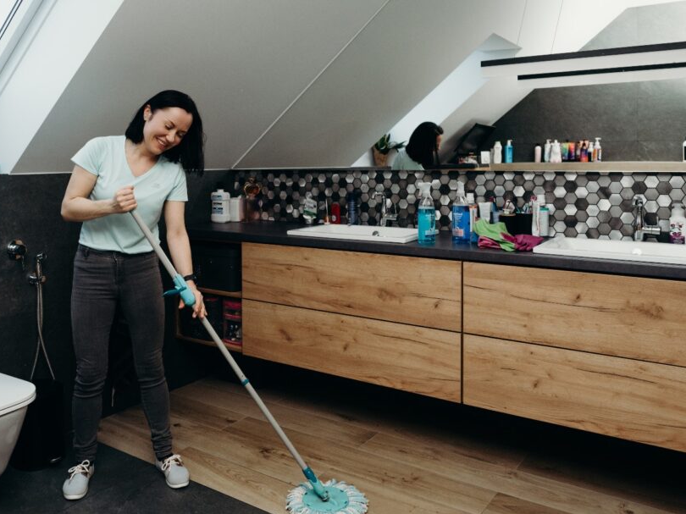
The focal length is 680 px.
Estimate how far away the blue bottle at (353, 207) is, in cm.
329.3
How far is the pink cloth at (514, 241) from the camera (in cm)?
243.6
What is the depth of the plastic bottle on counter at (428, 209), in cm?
269.9
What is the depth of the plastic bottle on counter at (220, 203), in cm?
351.8
